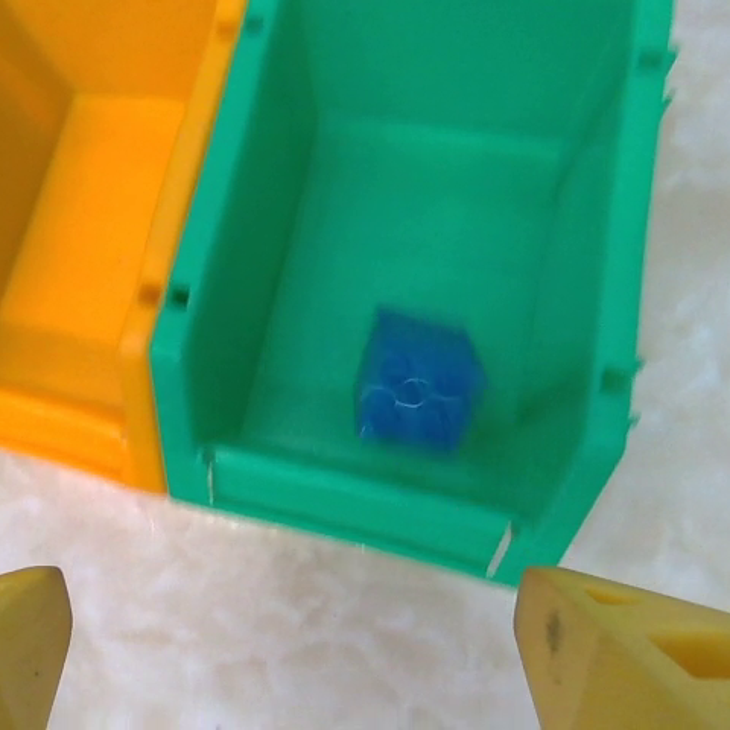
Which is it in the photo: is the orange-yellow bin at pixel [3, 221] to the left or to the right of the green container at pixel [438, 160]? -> left
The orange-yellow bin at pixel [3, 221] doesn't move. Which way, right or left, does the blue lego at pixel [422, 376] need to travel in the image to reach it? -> left
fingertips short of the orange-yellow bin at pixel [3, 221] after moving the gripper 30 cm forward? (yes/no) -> no
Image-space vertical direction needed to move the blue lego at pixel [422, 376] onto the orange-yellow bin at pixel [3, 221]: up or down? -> up
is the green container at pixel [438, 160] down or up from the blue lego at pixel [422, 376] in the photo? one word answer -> up
